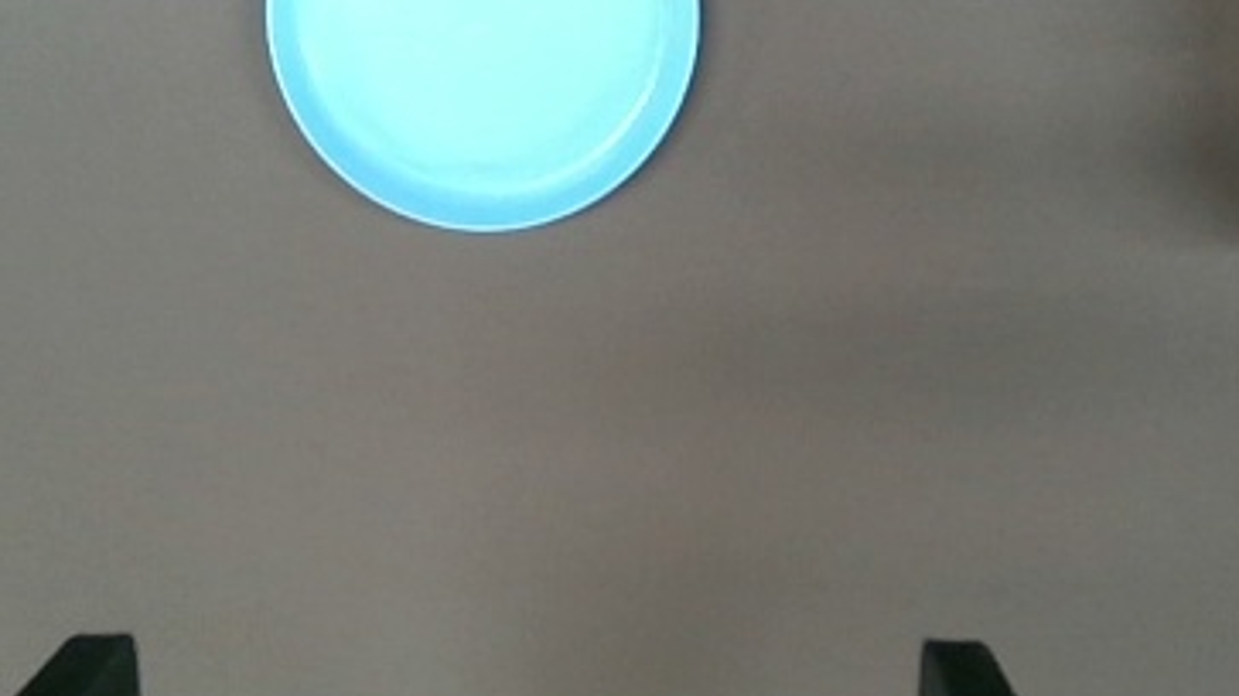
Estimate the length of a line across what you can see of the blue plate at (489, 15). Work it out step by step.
Actual size ~ 18.7 cm
Opposite edges: (267, 13), (701, 13)
Apparent size = 701 - 267 = 434 px
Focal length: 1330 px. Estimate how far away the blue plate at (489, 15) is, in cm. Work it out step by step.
Depth = focal length * actual size / apparent size = 1330 * 18.7 / 434 = 57.3 cm
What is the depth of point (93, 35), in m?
0.587
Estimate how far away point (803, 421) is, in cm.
62.9
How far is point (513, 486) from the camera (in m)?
0.634
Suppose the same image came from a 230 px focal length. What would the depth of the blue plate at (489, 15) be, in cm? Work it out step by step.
Depth = focal length * actual size / apparent size = 230 * 18.7 / 434 = 9.9 cm
